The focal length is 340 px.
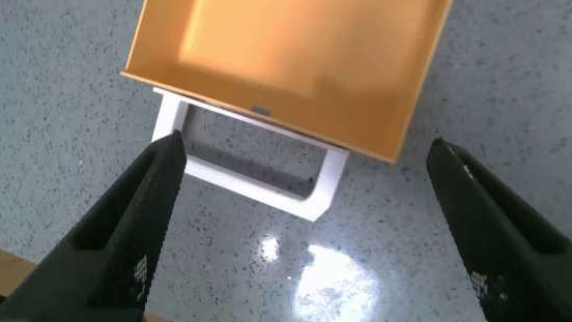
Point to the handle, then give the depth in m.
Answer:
(252, 170), 0.280 m

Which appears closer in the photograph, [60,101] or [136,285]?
[136,285]

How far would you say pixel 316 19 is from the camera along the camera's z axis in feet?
0.88

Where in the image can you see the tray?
(273, 108)

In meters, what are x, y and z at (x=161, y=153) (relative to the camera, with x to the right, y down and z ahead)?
(-0.039, -0.002, 0.105)

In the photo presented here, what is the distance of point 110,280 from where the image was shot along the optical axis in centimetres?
7.3

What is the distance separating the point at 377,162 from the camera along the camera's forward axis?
0.26 m

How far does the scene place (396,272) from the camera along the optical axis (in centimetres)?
25.9

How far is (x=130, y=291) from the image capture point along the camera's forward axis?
82 millimetres

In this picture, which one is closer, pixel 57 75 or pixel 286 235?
pixel 286 235

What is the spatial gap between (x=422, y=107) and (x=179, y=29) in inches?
8.00

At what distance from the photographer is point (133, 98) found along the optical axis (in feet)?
0.98

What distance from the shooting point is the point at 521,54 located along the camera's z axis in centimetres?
24.3

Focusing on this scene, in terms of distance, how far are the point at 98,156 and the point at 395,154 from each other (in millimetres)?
260

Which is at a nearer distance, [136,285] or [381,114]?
[136,285]

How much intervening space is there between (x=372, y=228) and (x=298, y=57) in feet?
0.48

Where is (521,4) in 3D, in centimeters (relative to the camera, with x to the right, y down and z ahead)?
(16.9, -11.2, 24.3)

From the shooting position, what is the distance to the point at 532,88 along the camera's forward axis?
0.792 feet

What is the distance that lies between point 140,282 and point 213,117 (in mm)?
211
